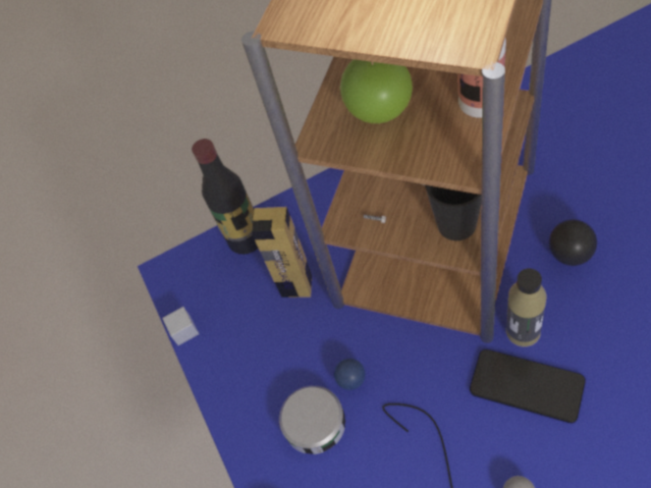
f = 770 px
The block at (180,326) — depth? Use mm.

1127

Please tell me the depth of the surface at (326,344) as seen from the camera. Use mm.

1111

Which is the more distant of the can at (312,419) and the surface at (95,226)?

surface at (95,226)

What is the depth value of the ball at (572,243)? Use mm.

1061

